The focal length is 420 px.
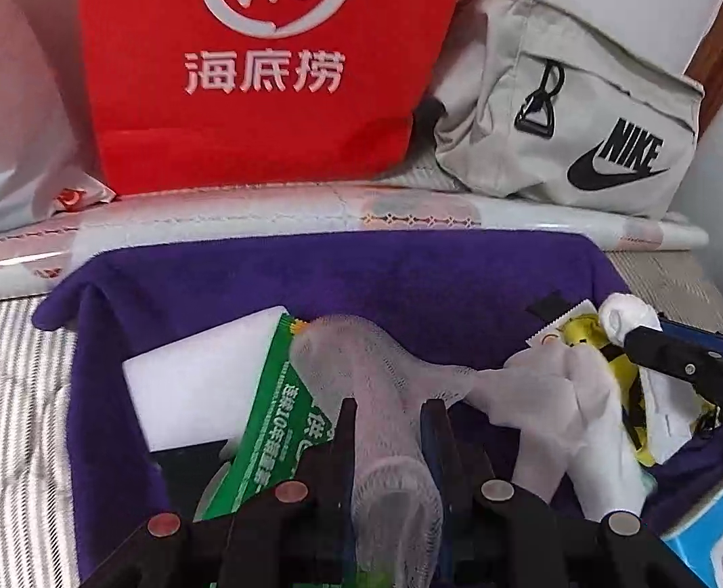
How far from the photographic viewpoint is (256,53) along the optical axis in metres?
0.208

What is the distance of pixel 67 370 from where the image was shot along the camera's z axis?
0.177m

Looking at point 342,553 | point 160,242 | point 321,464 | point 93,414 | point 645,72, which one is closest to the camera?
point 342,553

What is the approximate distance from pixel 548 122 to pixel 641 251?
0.196m

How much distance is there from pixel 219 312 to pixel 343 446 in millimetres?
132

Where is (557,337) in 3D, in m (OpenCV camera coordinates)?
(0.124, 0.027, 0.241)

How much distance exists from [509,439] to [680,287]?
32.1cm

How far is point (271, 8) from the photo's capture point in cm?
18.7

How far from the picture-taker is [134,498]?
5.38 inches

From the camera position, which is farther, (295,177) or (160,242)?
(295,177)

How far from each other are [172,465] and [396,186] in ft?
0.861

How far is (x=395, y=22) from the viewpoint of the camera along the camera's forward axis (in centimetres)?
21.3

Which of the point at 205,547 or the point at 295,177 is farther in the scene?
the point at 295,177

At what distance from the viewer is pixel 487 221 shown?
26.4 cm

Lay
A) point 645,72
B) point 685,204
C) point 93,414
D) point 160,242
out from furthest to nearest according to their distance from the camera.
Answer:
point 685,204, point 645,72, point 160,242, point 93,414

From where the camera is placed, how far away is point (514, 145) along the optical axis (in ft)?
0.948

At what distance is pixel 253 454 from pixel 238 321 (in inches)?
2.46

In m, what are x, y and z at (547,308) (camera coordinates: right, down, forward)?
(0.127, 0.010, 0.265)

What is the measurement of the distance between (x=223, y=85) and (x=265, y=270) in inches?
4.67

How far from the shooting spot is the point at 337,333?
156 millimetres

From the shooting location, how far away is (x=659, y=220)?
364mm

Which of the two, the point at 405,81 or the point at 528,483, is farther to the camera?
the point at 405,81

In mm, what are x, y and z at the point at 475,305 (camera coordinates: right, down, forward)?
(71, 7, 253)
